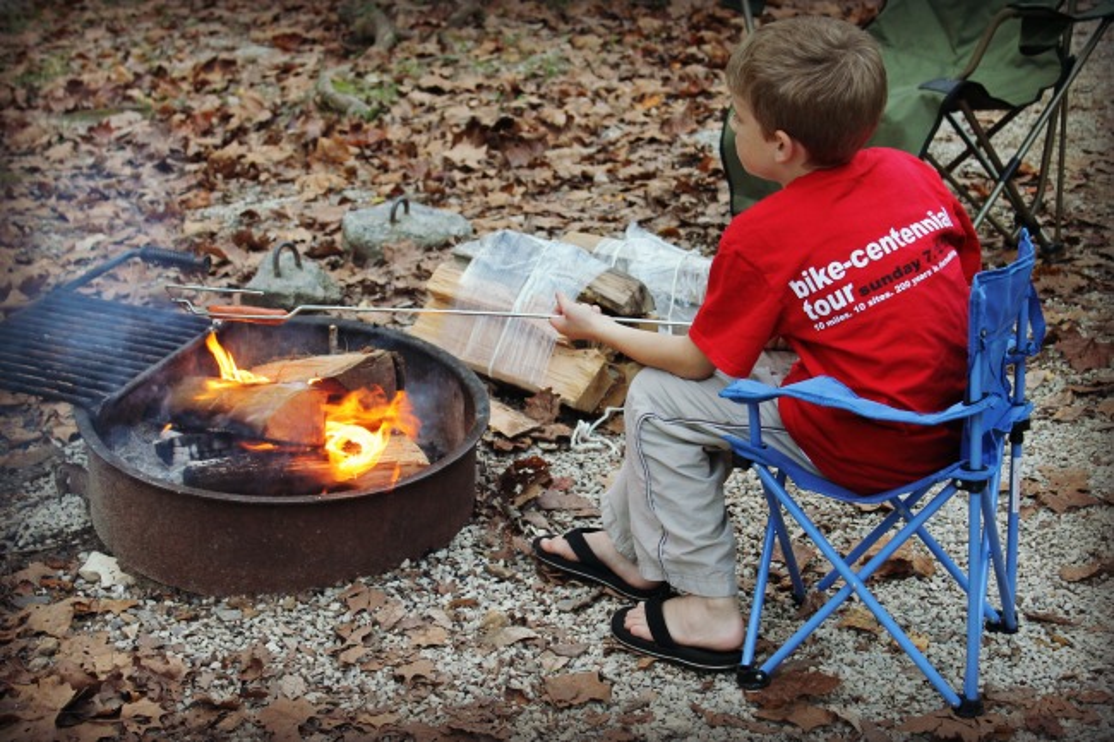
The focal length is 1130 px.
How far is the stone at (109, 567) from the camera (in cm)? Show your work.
Edges: (82, 561), (134, 581)
Physical span ~ 16.2 cm
Apparent span = sqrt((134 - 82)**2 + (581 - 561)**2) = 56 px
Distance = focal length * physical span / apparent span = 1130 * 16.2 / 56 = 326.9 cm
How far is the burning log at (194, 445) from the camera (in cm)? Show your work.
Edges: (154, 447), (236, 447)
Physical span ~ 25.4 cm
Apparent span = 236 - 154 = 82 px
Distance = focal length * physical span / apparent span = 1130 * 25.4 / 82 = 350.0 cm
